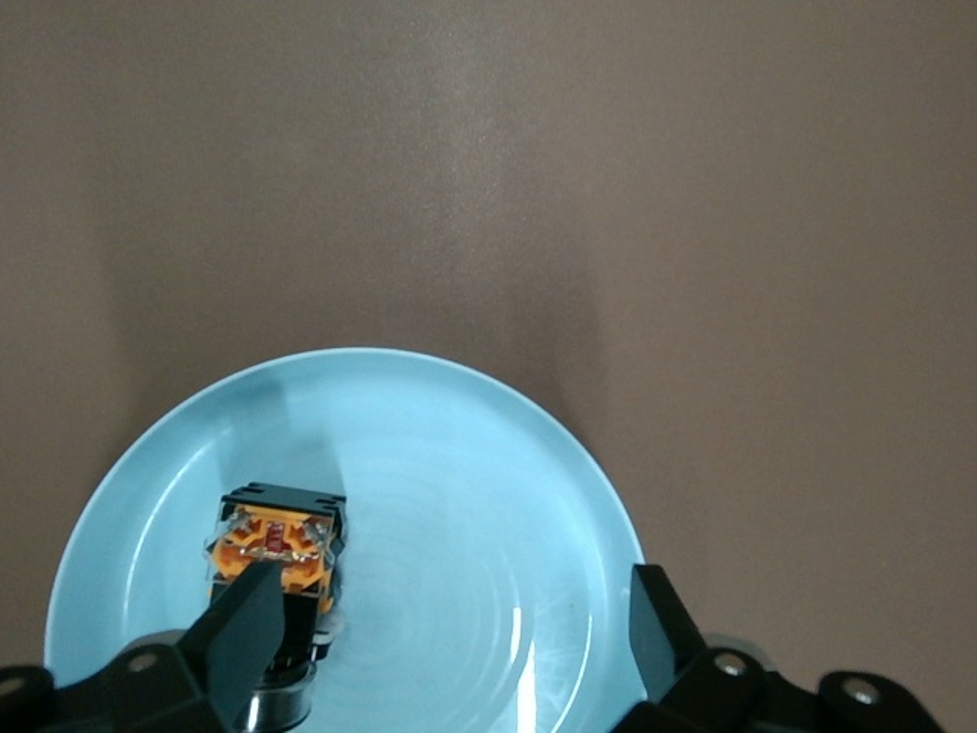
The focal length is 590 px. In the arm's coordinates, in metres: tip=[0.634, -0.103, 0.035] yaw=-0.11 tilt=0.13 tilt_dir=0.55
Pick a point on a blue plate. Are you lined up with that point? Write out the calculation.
Blue plate: at (490, 556)
Going straight down, the gripper lands at: (451, 556)
Offset right in the image ~ 0.013 m
Offset up in the image ~ -0.001 m
Image right, in the arm's axes = (cos(yaw), sin(yaw)) = (cos(-0.11), sin(-0.11)) = (0.994, -0.110)
Image up, in the arm's axes = (-sin(yaw), cos(yaw)) = (0.110, 0.994)
Move = offset right * image right + offset up * image up = 0.013 * (0.994, -0.110) + (-0.001) * (0.110, 0.994) = (0.013, -0.002) m
New position = tip + move = (0.634, -0.103) + (0.013, -0.002) = (0.647, -0.105) m
Length of the move = sqrt(0.013**2 + (-0.002)**2) = 0.013 m
Lined up (within 0.02 m)? 0.013 < 0.02, so yes
